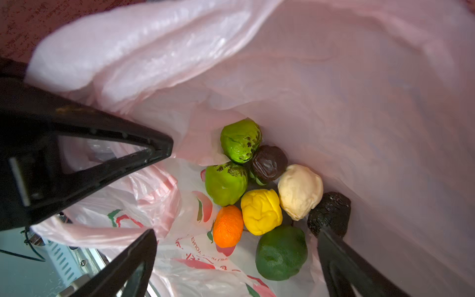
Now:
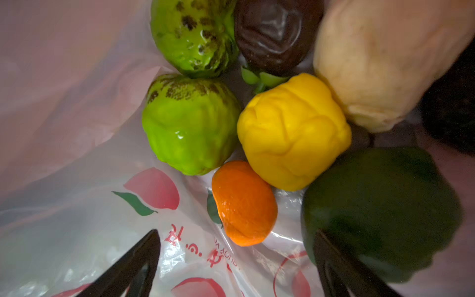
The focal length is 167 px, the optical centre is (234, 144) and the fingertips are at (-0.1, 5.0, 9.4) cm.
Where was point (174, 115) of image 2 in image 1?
[229, 181]
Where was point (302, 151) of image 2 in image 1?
[264, 221]
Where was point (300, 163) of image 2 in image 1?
[262, 225]
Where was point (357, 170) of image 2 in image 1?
[280, 234]
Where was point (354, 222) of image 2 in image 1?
[273, 252]
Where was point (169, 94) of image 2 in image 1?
[229, 171]
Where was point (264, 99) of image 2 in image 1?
[257, 195]
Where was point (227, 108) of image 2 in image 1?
[246, 183]
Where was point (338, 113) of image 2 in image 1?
[279, 211]
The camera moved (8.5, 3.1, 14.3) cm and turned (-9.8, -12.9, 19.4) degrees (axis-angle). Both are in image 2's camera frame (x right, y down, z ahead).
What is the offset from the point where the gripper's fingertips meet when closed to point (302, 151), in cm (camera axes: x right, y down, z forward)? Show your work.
Same point in image 1: (264, 221)
Lens distortion: small, but non-square pixels can throw off triangulation
Depth by eye ≈ 9.1 cm
Right of the camera = (x − centre x) × depth / focal length = (302 − 234) × 9.1 / 167 = 3.7 cm
Down from the camera = (y − centre y) × depth / focal length = (151 − 144) × 9.1 / 167 = 0.4 cm
From the fingertips = (right, down, depth) − fingertips = (3.7, 0.4, 9.1) − (-0.1, 5.0, 9.4) = (3.8, -4.6, -0.3) cm
Between the fingers? no
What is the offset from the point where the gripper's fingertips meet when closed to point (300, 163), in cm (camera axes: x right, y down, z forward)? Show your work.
Same point in image 1: (262, 225)
Lens distortion: small, but non-square pixels can throw off triangulation
Depth by eye ≈ 9.3 cm
Right of the camera = (x − centre x) × depth / focal length = (300 − 234) × 9.3 / 167 = 3.7 cm
Down from the camera = (y − centre y) × depth / focal length = (163 − 144) × 9.3 / 167 = 1.1 cm
From the fingertips = (right, down, depth) − fingertips = (3.7, 1.1, 9.3) − (-0.1, 5.0, 9.4) = (3.8, -3.9, -0.1) cm
Between the fingers? no
